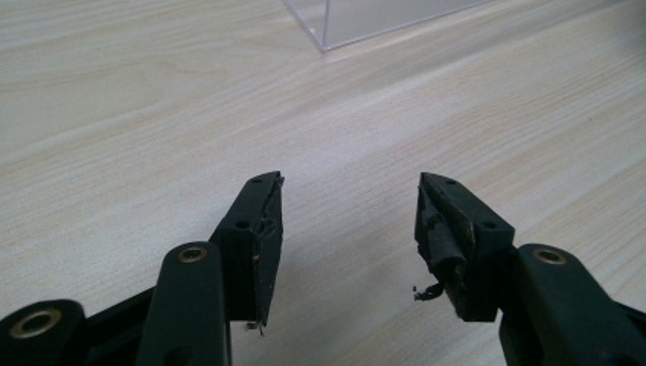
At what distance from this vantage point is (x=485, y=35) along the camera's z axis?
0.188 meters

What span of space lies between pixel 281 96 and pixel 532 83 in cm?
13.1

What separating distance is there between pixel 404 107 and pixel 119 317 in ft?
0.455

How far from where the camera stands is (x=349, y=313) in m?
0.115

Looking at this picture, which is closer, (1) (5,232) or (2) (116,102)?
(1) (5,232)

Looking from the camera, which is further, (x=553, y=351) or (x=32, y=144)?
(x=32, y=144)

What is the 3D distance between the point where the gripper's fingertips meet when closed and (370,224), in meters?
0.021

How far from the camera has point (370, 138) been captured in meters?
0.149

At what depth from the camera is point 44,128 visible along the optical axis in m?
0.142

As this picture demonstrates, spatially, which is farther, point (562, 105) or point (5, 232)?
point (562, 105)

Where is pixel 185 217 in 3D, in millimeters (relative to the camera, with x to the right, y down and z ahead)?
(-54, 13, 128)

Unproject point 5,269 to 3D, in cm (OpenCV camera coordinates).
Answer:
(-11.1, 3.0, 11.5)

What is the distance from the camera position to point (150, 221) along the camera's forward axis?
0.126m

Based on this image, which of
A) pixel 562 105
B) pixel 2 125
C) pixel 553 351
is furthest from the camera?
pixel 562 105

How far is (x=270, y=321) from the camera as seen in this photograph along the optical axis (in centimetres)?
11.3

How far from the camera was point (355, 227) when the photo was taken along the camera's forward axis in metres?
0.129

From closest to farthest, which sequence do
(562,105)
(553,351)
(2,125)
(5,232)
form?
(553,351) → (5,232) → (2,125) → (562,105)

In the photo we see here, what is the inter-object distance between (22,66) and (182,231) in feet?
0.398

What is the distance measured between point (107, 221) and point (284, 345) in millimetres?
81

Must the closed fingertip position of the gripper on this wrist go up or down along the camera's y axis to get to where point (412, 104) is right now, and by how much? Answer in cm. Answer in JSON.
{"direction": "up", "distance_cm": 4.6}

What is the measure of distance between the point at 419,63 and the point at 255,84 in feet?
0.284

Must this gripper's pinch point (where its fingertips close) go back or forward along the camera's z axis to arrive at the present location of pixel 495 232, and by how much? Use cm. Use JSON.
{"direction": "back", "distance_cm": 4.8}

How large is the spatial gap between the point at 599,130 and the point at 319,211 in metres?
0.145

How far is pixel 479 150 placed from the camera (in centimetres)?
14.9

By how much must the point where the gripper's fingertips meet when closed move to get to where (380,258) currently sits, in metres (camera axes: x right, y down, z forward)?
(0.012, 0.021, 0.010)

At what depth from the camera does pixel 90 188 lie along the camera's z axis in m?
0.130

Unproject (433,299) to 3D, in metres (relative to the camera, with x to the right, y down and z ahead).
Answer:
(0.040, 0.042, 0.118)
